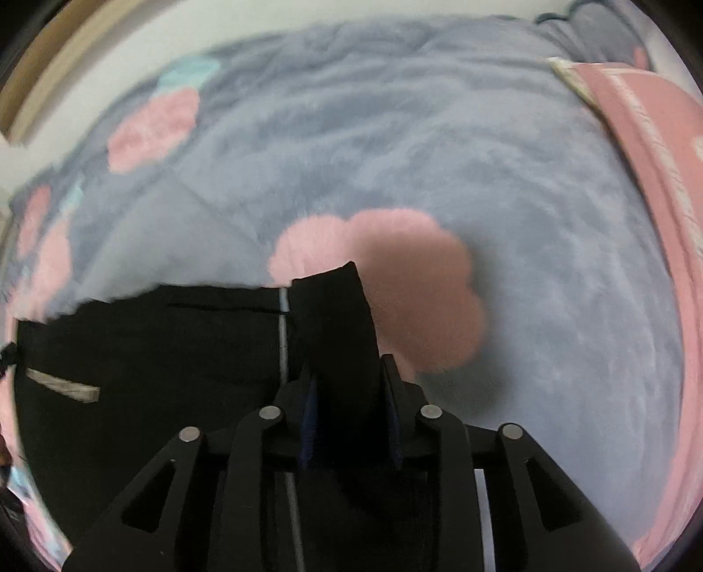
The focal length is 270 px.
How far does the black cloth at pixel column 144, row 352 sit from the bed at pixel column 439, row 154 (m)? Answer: 0.298 m
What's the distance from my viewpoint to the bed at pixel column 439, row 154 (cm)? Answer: 19.8 cm
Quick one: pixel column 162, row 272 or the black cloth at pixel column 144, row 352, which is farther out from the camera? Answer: pixel column 162, row 272
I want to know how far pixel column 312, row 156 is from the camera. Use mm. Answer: 218 mm
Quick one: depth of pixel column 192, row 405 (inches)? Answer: 6.1 in
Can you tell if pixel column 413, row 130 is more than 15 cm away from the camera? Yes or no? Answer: yes
